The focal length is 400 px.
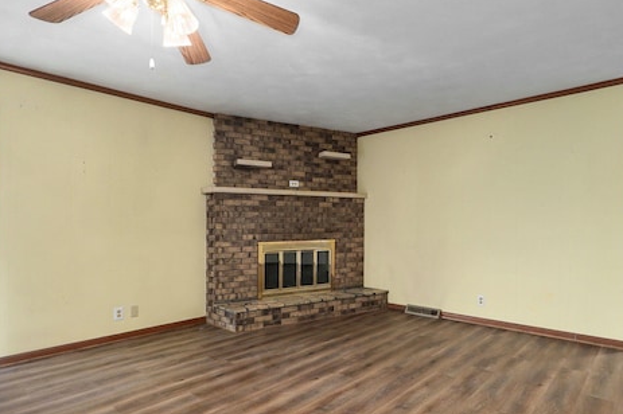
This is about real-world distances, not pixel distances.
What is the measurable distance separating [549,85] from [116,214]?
4440 millimetres

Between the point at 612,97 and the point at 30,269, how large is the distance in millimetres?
5474

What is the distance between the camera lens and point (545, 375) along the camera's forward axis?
2826 mm

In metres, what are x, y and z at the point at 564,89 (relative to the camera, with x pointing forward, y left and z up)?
(3.78, -2.51, 1.16)

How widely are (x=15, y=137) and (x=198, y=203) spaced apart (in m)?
1.72

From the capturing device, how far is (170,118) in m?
4.68

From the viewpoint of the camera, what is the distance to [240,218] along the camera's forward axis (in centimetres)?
496

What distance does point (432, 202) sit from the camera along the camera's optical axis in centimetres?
498

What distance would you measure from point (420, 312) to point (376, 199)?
1720 mm

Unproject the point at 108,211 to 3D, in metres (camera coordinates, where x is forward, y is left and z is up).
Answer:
(4.18, 1.98, -0.06)

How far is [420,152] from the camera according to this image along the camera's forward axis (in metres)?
5.14

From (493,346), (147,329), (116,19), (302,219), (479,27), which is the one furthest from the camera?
(302,219)

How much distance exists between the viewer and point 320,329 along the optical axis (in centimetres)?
434

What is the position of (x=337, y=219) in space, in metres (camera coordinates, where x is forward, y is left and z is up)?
(5.65, -0.39, -0.19)

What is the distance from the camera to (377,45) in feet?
9.93

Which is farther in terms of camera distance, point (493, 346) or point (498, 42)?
point (493, 346)

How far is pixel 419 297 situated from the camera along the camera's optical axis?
16.5 ft

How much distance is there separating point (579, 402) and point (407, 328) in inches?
81.1

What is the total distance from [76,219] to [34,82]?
4.03 ft

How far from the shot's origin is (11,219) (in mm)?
3643

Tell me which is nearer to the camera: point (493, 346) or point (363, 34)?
point (363, 34)

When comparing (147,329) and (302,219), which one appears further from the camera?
(302,219)

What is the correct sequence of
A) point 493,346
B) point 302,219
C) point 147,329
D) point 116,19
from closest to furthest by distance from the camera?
point 116,19 < point 493,346 < point 147,329 < point 302,219
